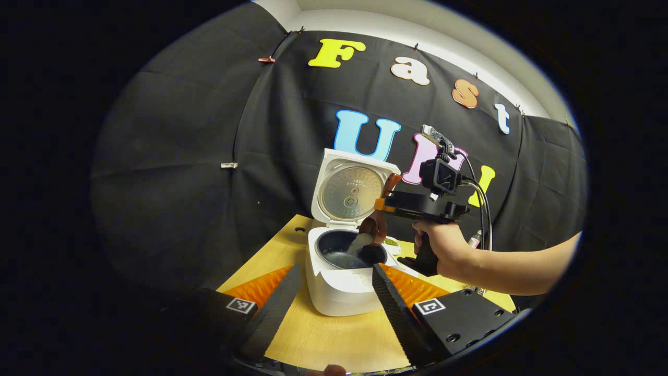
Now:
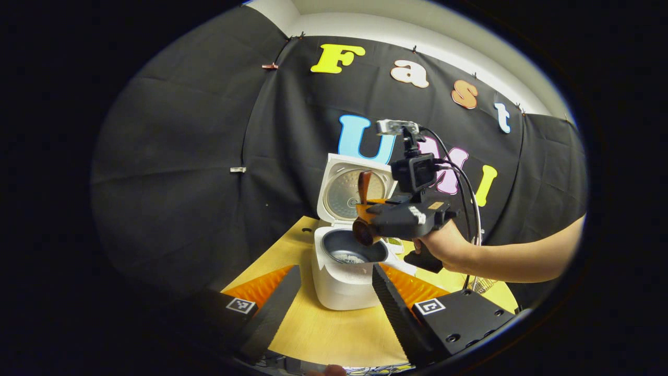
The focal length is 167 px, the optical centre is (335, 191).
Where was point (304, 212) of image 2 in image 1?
[297, 211]
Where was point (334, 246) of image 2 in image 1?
[329, 248]
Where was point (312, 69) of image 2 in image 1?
[310, 63]
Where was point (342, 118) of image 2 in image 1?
[339, 113]
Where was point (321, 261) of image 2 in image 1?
[316, 264]
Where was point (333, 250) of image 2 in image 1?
[328, 253]
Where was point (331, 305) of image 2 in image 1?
[327, 311]
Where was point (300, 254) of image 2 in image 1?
[294, 255]
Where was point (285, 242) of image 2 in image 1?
[278, 242]
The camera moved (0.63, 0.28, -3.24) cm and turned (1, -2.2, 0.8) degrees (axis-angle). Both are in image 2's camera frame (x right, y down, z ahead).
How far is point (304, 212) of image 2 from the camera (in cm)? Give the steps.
Match in image 1: (297, 211)
Lens distortion: small
Corrected for the turn = (297, 211) rotated by (-1, 2.2, -0.8) degrees = (304, 214)
Disparity in y = 214 - 212 = 2 px, too small to triangulate
Depth by eye ~ 96.1 cm
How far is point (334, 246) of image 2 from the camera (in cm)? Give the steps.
Match in image 1: (329, 248)
Lens distortion: too large to triangulate
Depth by eye ~ 52.8 cm
